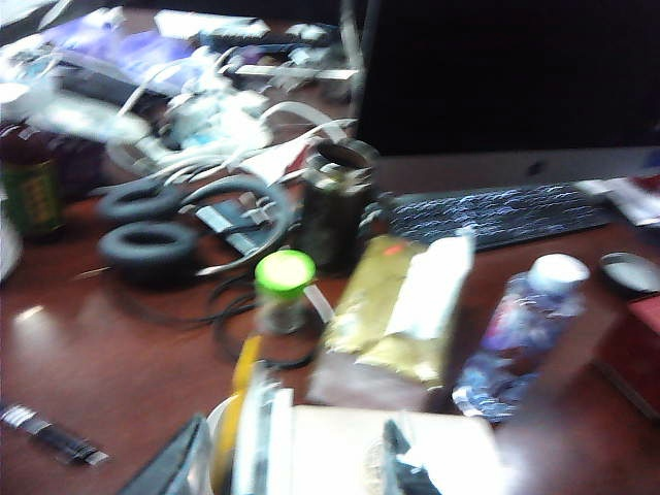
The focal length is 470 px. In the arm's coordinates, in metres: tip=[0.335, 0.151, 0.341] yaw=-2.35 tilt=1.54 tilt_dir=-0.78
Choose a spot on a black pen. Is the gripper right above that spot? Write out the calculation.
Black pen: pixel (19, 417)
Where the gripper would land: below the picture
Gap right in the picture ≈ -0.221 m
Gap up in the picture ≈ 0.177 m
Picture right, in the arm's axes = (cos(yaw), sin(yaw)) = (cos(-2.35), sin(-2.35)) = (-0.703, -0.711)
Picture up, in the arm's axes = (-sin(yaw), cos(yaw)) = (0.711, -0.703)
Move = gap right × picture right + gap up × picture up = -0.221 × (-0.703, -0.711) + 0.177 × (0.711, -0.703) = (0.281, 0.033) m
New position = tip + move = (0.335, 0.151) + (0.281, 0.033) = (0.616, 0.184) m
Length of the move = √(0.281² + 0.033²) = 0.283 m
Lined up (within 0.02 m)? 0.283 ≥ 0.02, so no
